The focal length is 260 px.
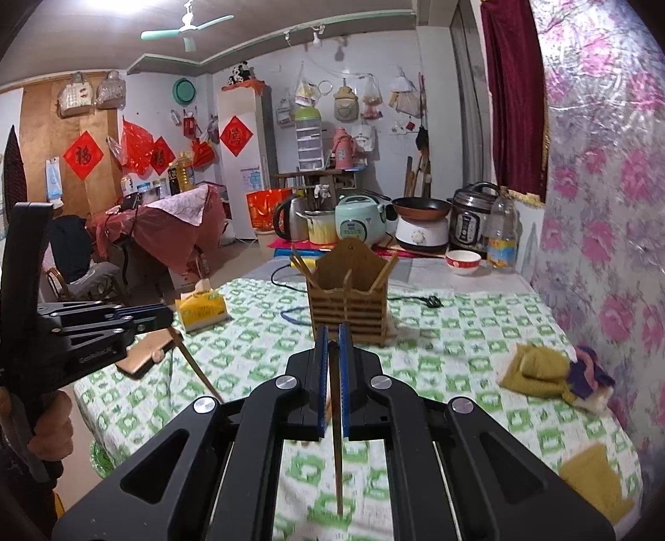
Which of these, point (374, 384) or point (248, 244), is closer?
point (374, 384)

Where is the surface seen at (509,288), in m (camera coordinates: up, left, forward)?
(-0.057, -0.530, 0.653)

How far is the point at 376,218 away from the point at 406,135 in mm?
1666

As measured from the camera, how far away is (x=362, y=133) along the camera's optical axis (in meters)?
2.23

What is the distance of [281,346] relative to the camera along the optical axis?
501 millimetres

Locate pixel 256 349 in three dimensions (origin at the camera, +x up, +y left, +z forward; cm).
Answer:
(-15.8, 15.1, 49.0)

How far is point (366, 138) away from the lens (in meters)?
2.25

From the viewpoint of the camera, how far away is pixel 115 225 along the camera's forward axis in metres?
1.24

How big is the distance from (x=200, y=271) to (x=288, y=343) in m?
1.86

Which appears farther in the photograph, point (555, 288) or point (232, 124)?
point (232, 124)

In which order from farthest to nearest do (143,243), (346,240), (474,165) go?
(474,165) → (143,243) → (346,240)

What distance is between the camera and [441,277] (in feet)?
2.59

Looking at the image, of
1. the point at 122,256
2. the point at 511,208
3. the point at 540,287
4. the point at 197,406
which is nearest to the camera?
the point at 197,406

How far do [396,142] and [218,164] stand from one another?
82.11 inches

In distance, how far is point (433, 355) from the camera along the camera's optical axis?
434mm

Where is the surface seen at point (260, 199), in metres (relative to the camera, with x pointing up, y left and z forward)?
(0.628, 0.640, 2.196)

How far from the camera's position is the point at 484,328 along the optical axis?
19.19 inches

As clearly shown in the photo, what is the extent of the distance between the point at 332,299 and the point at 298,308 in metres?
0.19

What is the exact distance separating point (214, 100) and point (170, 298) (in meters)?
2.41

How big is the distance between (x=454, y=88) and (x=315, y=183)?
1.59m

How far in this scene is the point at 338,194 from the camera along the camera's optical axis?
2321 millimetres

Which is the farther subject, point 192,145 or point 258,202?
point 192,145

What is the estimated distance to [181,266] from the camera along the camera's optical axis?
5.760 ft
